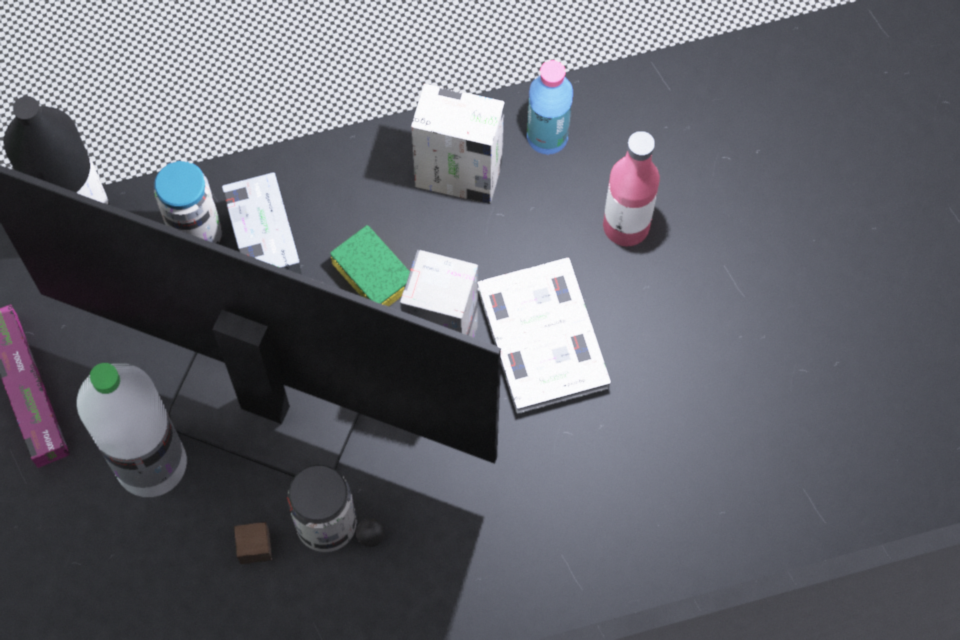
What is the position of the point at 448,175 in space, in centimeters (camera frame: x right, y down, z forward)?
(-4.0, -18.4, 235.8)

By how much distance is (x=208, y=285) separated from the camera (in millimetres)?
1996

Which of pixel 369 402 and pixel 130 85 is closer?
pixel 369 402

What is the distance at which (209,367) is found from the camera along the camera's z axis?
2311 mm

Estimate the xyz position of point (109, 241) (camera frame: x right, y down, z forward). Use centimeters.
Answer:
(-39.7, -8.4, 198.8)

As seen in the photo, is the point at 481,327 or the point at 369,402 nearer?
the point at 369,402

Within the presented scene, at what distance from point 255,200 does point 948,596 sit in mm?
962

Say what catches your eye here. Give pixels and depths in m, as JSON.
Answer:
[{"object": "jar", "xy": [187, 201], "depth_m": 2.237}, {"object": "bottle", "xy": [549, 109], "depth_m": 2.320}]

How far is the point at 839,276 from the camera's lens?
2.370 m

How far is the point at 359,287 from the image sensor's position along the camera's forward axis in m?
2.330

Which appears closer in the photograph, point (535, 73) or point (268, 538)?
point (268, 538)

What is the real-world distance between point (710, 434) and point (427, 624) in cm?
42.0

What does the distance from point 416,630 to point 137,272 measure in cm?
54.0

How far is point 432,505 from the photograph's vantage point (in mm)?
2257

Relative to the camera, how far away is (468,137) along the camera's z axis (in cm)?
225.1

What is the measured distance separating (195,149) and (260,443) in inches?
50.28

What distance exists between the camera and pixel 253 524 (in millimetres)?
2208

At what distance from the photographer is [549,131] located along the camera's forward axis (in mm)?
2373
